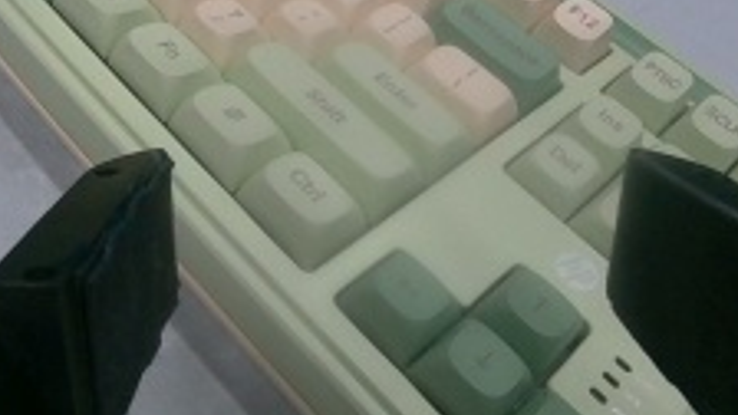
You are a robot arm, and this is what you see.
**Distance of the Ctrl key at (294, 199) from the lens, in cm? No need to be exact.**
14 cm

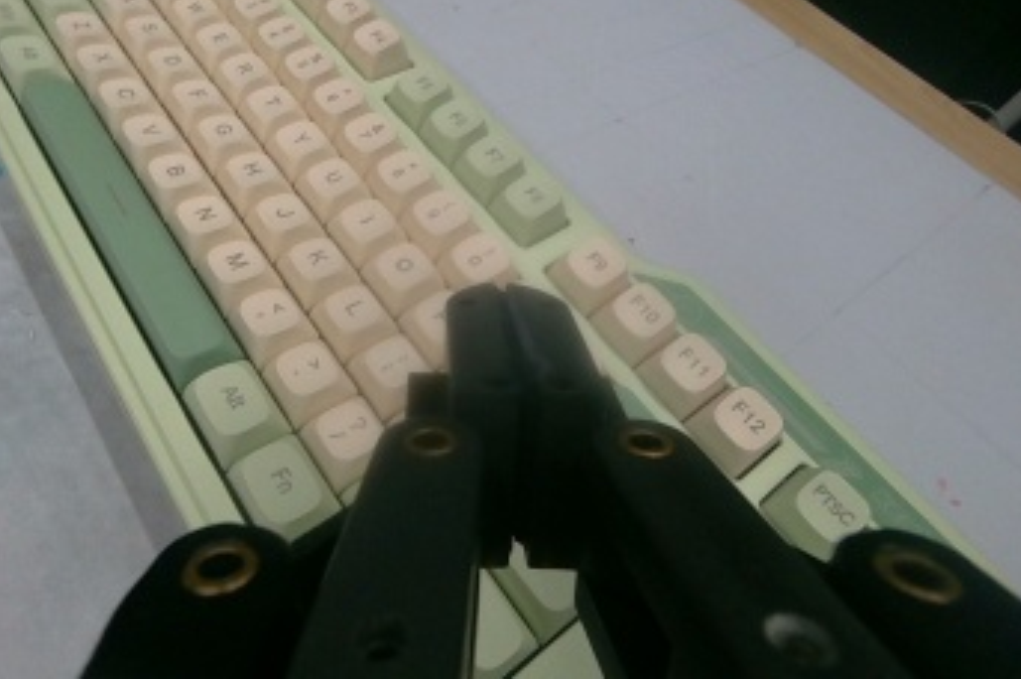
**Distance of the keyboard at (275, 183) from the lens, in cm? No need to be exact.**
19 cm

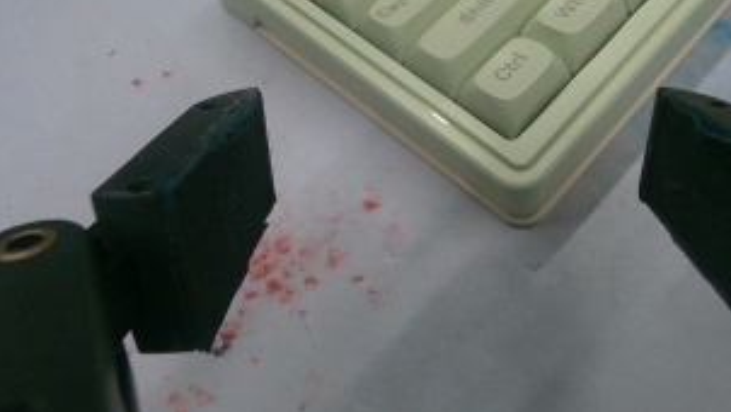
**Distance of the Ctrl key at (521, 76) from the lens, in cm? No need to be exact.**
12 cm

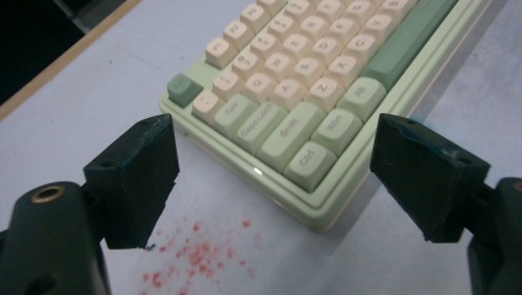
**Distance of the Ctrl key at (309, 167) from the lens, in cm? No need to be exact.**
13 cm

